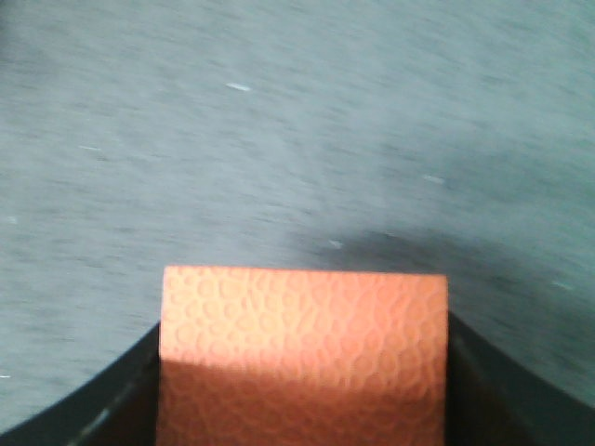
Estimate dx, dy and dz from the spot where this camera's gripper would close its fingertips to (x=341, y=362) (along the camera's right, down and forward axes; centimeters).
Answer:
(0.6, -0.4, -3.0)

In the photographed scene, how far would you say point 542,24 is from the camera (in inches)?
8.78

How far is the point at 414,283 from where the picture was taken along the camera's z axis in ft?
0.295

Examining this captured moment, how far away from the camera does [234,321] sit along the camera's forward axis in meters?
0.089

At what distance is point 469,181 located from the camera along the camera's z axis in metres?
0.212

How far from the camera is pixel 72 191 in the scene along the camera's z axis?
249 millimetres

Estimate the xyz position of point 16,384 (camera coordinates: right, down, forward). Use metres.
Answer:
(-0.138, 0.086, 0.229)

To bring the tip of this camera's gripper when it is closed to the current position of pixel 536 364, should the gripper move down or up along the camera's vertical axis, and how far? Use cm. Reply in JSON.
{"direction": "down", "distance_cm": 3.1}

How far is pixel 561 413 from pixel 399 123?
0.175m

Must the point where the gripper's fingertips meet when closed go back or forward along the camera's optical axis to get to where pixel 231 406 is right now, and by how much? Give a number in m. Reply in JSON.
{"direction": "back", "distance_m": 0.028}

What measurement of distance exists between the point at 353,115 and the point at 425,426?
18.3 centimetres

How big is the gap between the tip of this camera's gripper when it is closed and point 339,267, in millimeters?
99

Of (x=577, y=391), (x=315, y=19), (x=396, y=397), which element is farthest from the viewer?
(x=315, y=19)

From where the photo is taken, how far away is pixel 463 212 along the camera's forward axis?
8.23 inches

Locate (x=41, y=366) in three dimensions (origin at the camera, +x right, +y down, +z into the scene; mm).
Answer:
(-126, 77, 229)

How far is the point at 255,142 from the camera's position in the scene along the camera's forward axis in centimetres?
23.6

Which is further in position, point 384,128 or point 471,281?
point 384,128

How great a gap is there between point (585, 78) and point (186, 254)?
20.6 centimetres

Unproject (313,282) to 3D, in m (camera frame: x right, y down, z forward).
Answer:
(0.004, 0.014, 0.090)

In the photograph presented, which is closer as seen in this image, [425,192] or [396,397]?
[396,397]

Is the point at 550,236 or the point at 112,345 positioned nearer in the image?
the point at 550,236

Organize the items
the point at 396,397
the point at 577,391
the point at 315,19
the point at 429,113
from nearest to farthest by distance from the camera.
the point at 396,397 → the point at 577,391 → the point at 429,113 → the point at 315,19

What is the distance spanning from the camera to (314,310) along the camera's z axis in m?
0.089

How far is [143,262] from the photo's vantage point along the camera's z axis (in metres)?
0.232

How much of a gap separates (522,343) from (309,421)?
0.469ft

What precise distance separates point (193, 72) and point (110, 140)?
5.9 cm

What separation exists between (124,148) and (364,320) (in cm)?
20.0
